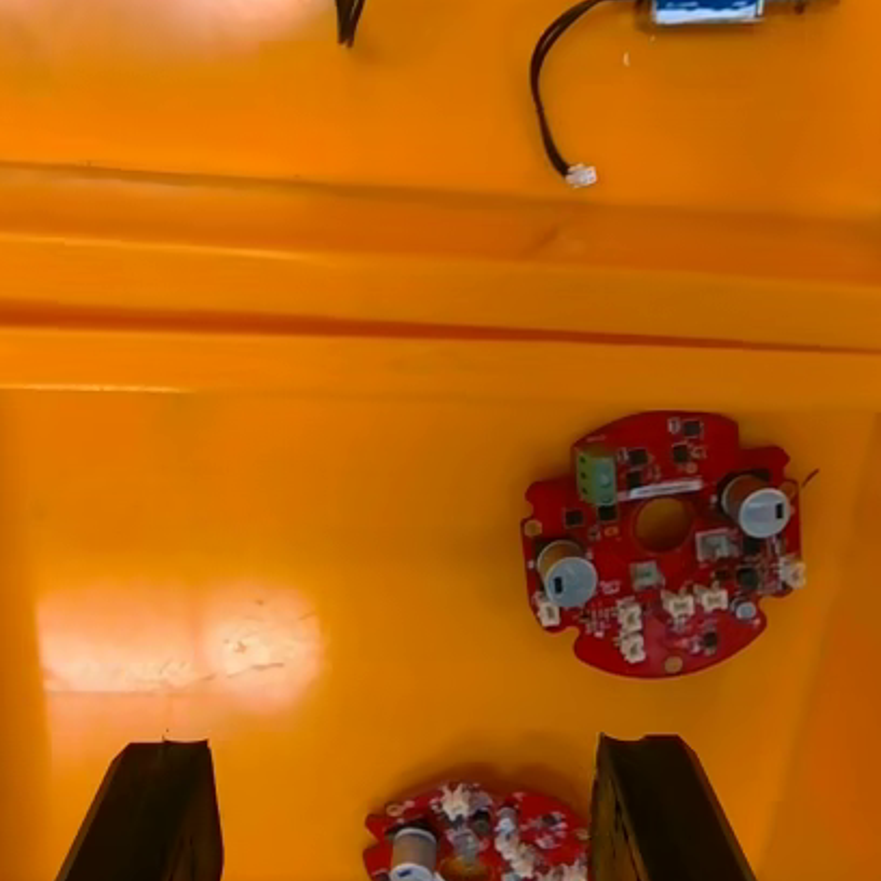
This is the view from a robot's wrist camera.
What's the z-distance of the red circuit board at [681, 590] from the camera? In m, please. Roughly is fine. 0.27 meters
